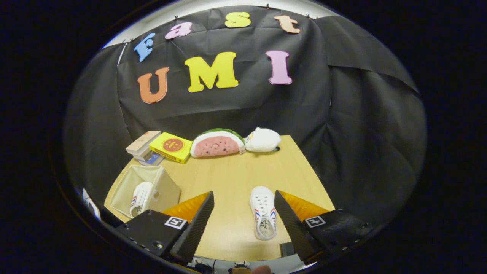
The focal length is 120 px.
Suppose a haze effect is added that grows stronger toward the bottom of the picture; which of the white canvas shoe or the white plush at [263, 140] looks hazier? The white canvas shoe.
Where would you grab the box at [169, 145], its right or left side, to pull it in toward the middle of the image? Right.
